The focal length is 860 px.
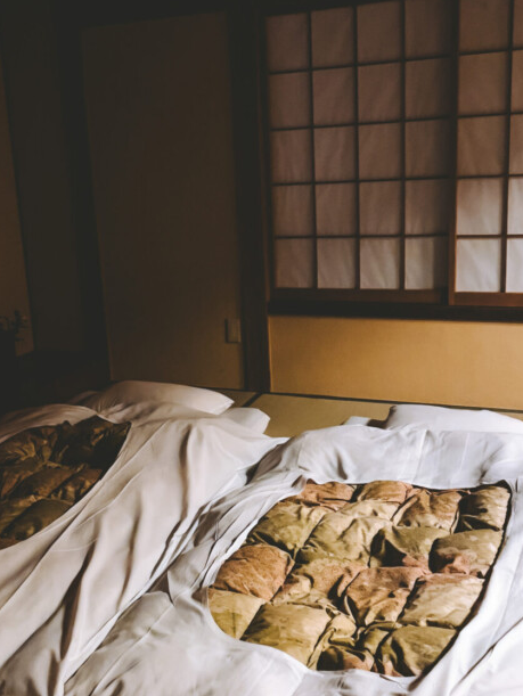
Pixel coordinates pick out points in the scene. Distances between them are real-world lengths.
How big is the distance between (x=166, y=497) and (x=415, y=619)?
0.96 meters

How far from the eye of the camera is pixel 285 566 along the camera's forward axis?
7.88 ft

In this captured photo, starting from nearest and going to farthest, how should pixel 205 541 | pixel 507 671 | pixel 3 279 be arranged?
pixel 507 671
pixel 205 541
pixel 3 279

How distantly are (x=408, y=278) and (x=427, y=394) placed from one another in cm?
63

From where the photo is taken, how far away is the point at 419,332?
4.60 metres

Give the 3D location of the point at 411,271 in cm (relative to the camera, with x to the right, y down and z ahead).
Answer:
(79, -40, 462)

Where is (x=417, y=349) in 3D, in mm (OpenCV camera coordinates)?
(818, 7, 4623)

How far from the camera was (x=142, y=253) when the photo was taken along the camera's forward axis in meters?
5.09

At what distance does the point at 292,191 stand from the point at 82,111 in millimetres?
1353

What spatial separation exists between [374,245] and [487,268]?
592 mm

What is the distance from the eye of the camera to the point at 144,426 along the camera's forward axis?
3.24 metres

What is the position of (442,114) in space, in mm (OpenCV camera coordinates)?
(898, -1166, 4395)

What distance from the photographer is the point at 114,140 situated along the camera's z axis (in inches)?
197

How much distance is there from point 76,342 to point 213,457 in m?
2.59

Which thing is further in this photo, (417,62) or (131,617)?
(417,62)

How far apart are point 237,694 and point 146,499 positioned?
3.10 ft

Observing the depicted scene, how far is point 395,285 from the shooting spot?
4681 millimetres

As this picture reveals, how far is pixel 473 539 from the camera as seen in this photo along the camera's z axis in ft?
7.99

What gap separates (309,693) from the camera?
1879mm

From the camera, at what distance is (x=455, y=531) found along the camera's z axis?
255cm

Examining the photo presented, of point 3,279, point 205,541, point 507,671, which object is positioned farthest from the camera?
point 3,279

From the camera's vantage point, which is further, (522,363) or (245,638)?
(522,363)

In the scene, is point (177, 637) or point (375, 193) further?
point (375, 193)
